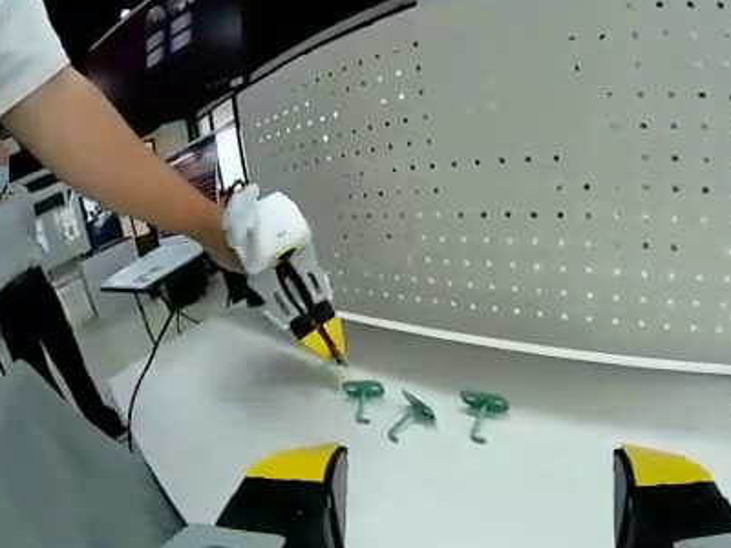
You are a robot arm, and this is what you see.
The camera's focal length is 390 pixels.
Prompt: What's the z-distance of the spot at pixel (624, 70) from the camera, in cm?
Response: 22.0

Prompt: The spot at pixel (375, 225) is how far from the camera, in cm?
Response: 46.6

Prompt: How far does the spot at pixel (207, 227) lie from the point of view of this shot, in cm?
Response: 41.0

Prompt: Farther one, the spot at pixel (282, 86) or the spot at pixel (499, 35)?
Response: spot at pixel (282, 86)

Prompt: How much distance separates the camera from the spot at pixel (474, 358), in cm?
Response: 40.2

